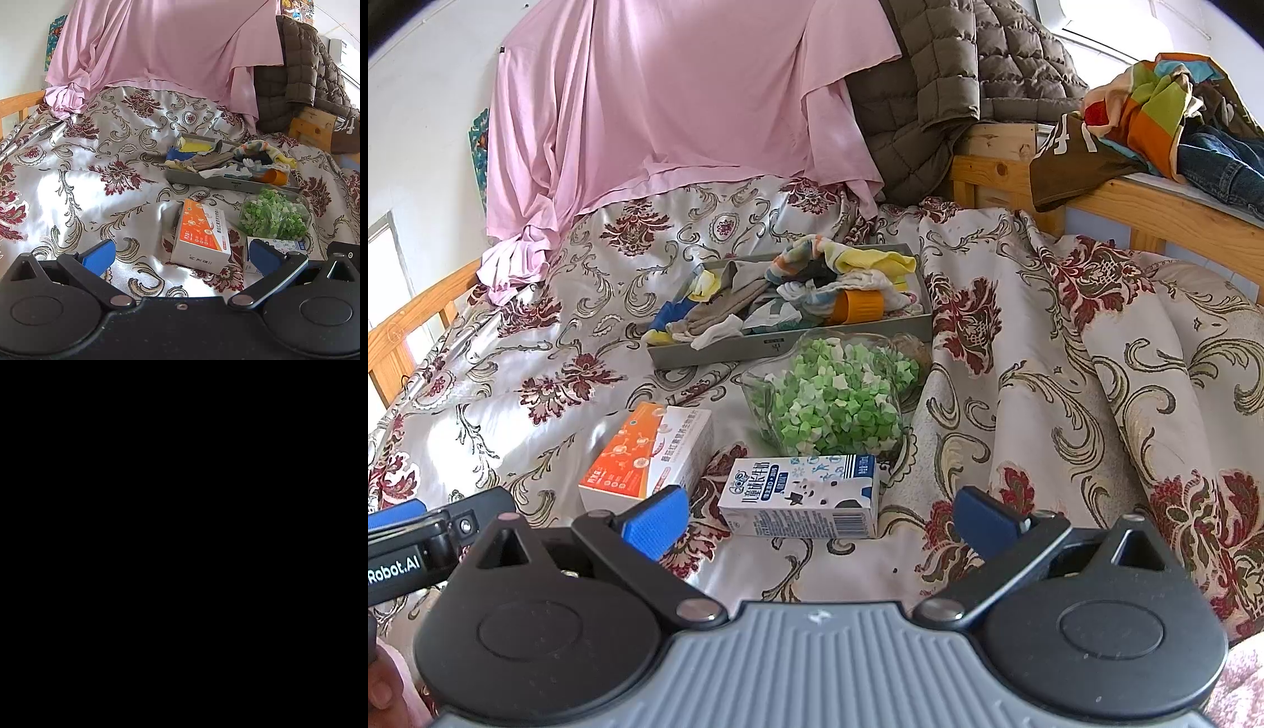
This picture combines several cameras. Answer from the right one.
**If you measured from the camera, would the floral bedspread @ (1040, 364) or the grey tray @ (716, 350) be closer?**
Pretty sure it's the floral bedspread.

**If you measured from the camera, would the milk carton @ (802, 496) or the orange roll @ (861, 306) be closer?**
Pretty sure it's the milk carton.

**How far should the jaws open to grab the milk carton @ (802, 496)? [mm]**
About 61 mm, judging by the image.

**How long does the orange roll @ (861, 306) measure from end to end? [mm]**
56 mm.

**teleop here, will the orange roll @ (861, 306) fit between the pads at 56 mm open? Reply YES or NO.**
YES

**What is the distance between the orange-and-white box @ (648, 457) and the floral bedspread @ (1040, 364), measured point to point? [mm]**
I get 334 mm.

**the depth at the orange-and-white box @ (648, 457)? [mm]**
Roughly 313 mm.

